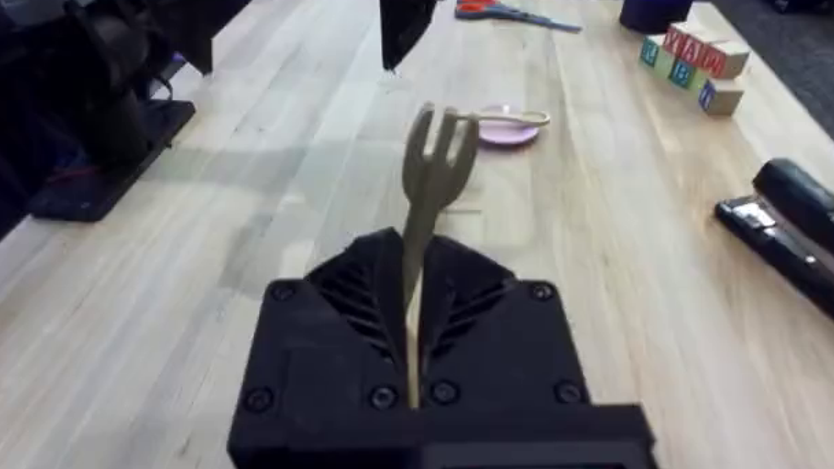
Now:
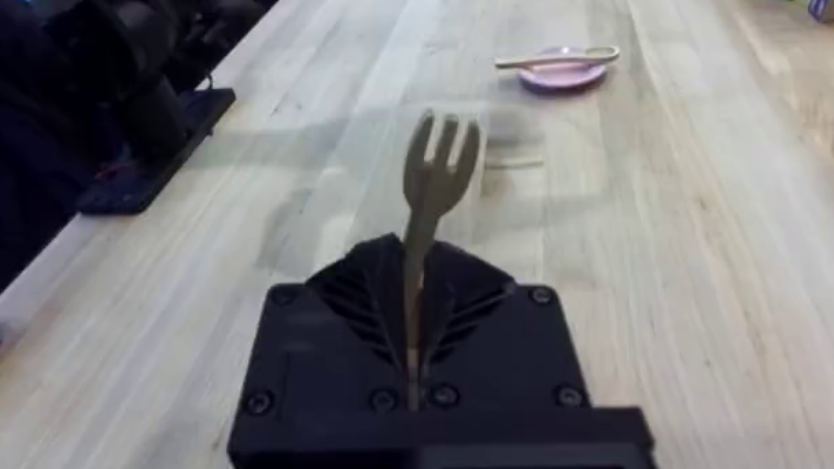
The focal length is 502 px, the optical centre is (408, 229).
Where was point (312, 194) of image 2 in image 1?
[272, 219]
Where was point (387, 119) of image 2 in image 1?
[345, 153]
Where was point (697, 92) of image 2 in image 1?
[609, 162]
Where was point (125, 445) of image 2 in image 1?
[92, 448]
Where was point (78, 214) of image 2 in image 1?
[30, 216]
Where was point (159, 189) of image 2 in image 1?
[118, 199]
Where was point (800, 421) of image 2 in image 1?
[660, 440]
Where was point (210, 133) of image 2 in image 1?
[170, 145]
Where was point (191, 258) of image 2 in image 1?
[153, 271]
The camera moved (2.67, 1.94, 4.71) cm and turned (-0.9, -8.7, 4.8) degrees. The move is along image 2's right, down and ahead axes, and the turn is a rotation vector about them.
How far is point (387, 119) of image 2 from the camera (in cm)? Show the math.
In image 1: (345, 153)
Lens distortion: small
Without the rotation = (345, 153) rotated by (0.9, 8.7, -4.8) degrees = (415, 148)
Shift in y = 148 - 119 = 29 px
Pixels from centre = 148 - 229 = -81 px
Depth = (focal length × move down - pixels from centre × move ahead) / shift = (502 × 1.94 - (-81) × 4.71) / 29 = (973.88 - (-381.51)) / 29 = 1355.39 / 29 = 46.7 cm
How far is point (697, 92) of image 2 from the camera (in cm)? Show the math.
In image 1: (609, 162)
Lens distortion: small
Without the rotation = (609, 162) rotated by (0.9, 8.7, -4.8) degrees = (697, 127)
Shift in y = 127 - 92 = 35 px
Pixels from centre = 127 - 229 = -102 px
Depth = (focal length × move down - pixels from centre × move ahead) / shift = (502 × 1.94 - (-102) × 4.71) / 35 = (973.88 - (-480.42)) / 35 = 1454.3 / 35 = 41.6 cm
